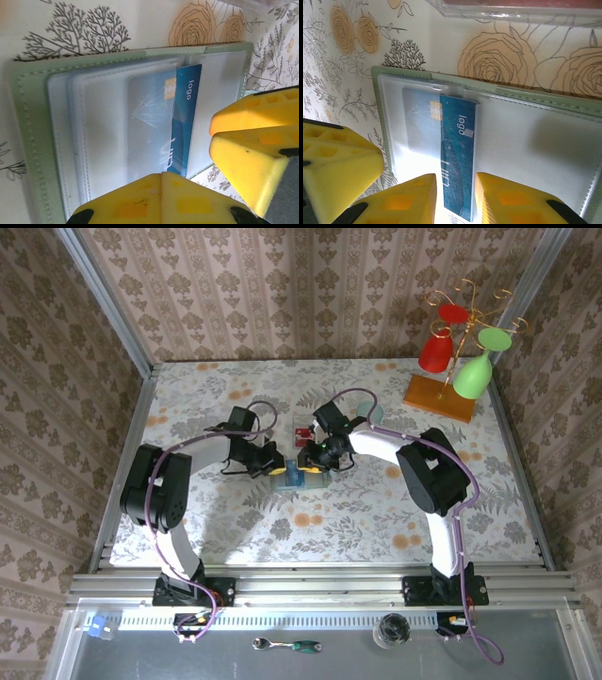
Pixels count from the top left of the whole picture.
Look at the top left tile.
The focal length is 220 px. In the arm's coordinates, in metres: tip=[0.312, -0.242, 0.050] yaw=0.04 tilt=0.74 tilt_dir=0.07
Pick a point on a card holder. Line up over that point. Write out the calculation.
Card holder: pixel (30, 148)
Where the gripper would land: (123, 152)
Offset right in the picture ~ -0.038 m
Offset up in the picture ~ 0.021 m
Picture right, in the arm's axes = (cos(yaw), sin(yaw)) = (cos(0.04), sin(0.04)) = (0.999, 0.040)
Picture up, in the arm's axes = (-sin(yaw), cos(yaw)) = (-0.040, 0.999)
Move = offset right * picture right + offset up * picture up = -0.038 * (0.999, 0.040) + 0.021 * (-0.040, 0.999) = (-0.039, 0.019) m
Target = tip + move = (0.312, -0.242) + (-0.039, 0.019) = (0.273, -0.223) m
Distance to move = sqrt((-0.039)**2 + 0.019**2) = 0.043 m
Lined up before moving (within 0.02 m)? 0.043 >= 0.02, so no
